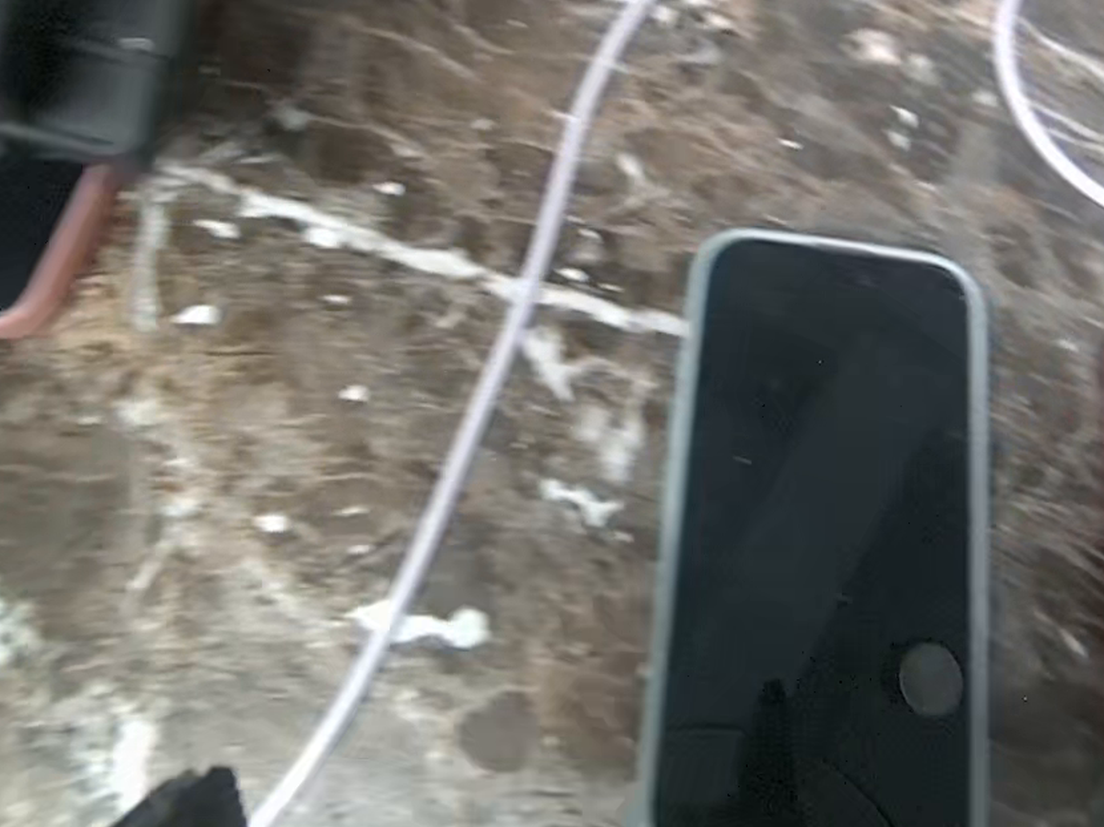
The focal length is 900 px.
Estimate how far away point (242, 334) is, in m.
0.22
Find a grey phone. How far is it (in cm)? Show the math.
Position in the image: (826, 585)
Edge pixels: (658, 584), (985, 617)
Size in the image = √((985 − 658)² + (617 − 584)²) = 329 px
Real size ≈ 7.4 cm
Distance from the camera = focal length × real size / size in the image = 900 × 7.4 / 329 = 20.2 cm
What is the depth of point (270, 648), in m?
0.20
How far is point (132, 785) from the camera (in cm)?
19.1
